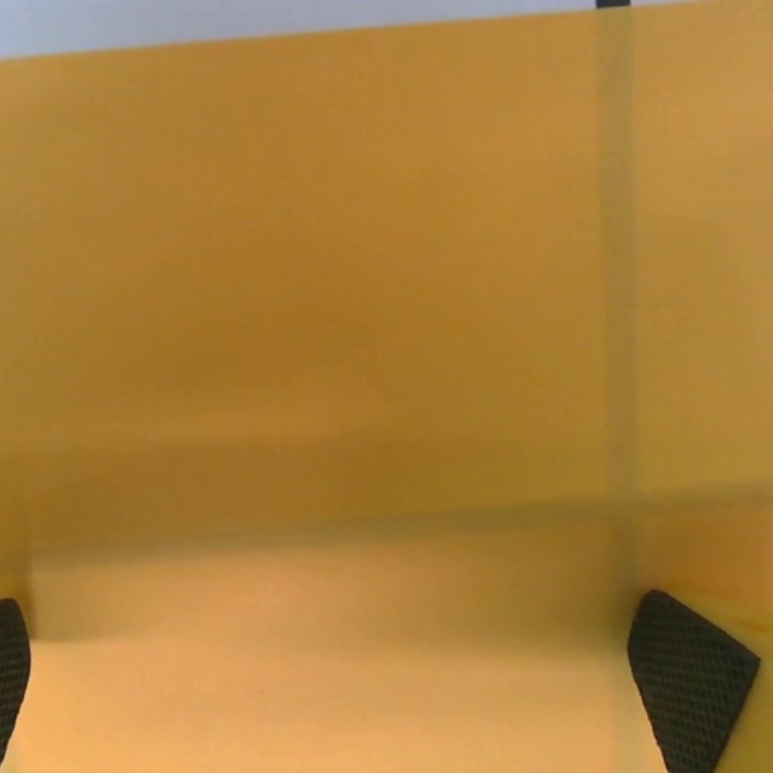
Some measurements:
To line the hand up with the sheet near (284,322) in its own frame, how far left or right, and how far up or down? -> left by 0.6 cm and up by 4.3 cm
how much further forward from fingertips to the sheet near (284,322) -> 1.3 cm
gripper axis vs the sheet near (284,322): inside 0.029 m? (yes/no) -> no
